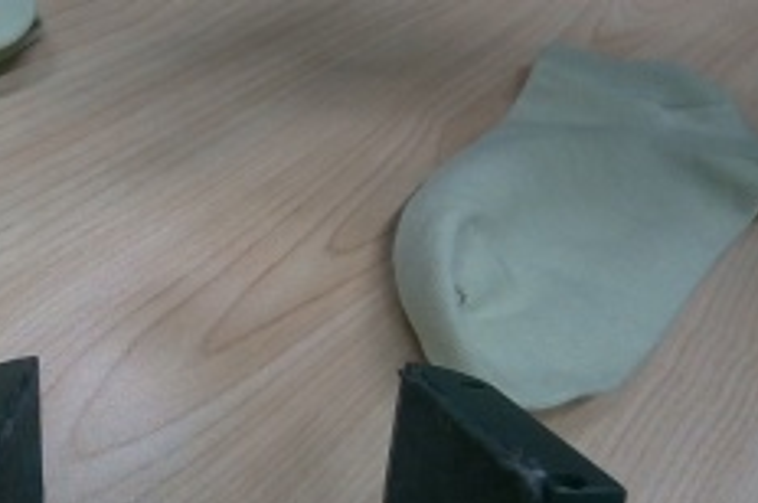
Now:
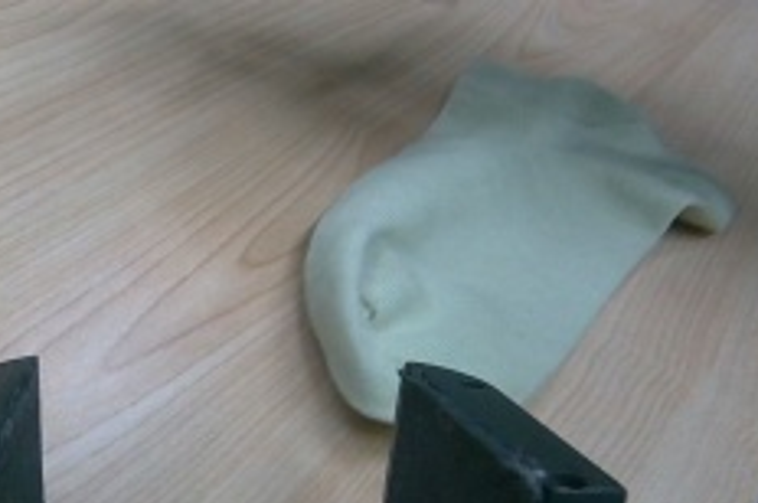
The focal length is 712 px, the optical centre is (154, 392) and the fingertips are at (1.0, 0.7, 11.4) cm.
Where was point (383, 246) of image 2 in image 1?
[472, 231]
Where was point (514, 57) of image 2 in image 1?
[590, 40]
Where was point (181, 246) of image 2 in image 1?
[269, 233]
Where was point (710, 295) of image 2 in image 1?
out of view
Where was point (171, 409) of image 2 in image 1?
[271, 391]
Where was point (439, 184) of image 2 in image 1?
[523, 169]
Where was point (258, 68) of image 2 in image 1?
[332, 58]
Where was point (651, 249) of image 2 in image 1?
[742, 233]
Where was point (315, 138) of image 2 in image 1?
[394, 125]
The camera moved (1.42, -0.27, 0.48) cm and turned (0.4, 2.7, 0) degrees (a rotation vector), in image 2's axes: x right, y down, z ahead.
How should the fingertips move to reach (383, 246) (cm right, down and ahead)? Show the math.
In image 1: (472, 231)
Lens distortion: small
With the camera's turn undone = (472, 231) rotated by (-0.4, -2.7, 0) degrees = (432, 239)
Parallax in x = 432 − 383 = 49 px
Pixels from centre = 432 − 154 = 278 px
Depth = (focal length × move right − pixels from centre × move ahead) ÷ parallax = (712 × 1.42 − 278 × 0.48) ÷ 49 = (1011.04 − 133.44) ÷ 49 = 877.6 ÷ 49 = 17.9 cm
Right of the camera = (x − centre x) × depth ÷ focal length = (383 − 154) × 17.9 ÷ 712 = 5.8 cm
Down from the camera = (y − centre y) × depth ÷ focal length = (246 − 392) × 17.9 ÷ 712 = -3.7 cm
From the fingertips = (right, down, depth) − fingertips = (5.8, -3.7, 17.9) − (1.0, 0.7, 11.4) = (4.8, -4.4, 6.5) cm
Is that point where the fingertips would close? no
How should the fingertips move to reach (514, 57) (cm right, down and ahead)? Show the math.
In image 1: (590, 40)
Lens distortion: small
With the camera's turn undone = (590, 40) rotated by (-0.4, -2.7, 0) degrees = (544, 56)
Parallax in x = 544 − 514 = 30 px
Pixels from centre = 544 − 154 = 390 px
Depth = (focal length × move right − pixels from centre × move ahead) ÷ parallax = (712 × 1.42 − 390 × 0.48) ÷ 30 = (1011.04 − 187.2) ÷ 30 = 823.84 ÷ 30 = 27.5 cm
Right of the camera ≈ 14.1 cm
Down from the camera ≈ -13.1 cm
From the fingertips = (right, down, depth) − fingertips = (14.1, -13.1, 27.5) − (1.0, 0.7, 11.4) = (13.1, -13.8, 16.1) cm
Is that point where the fingertips would close? no
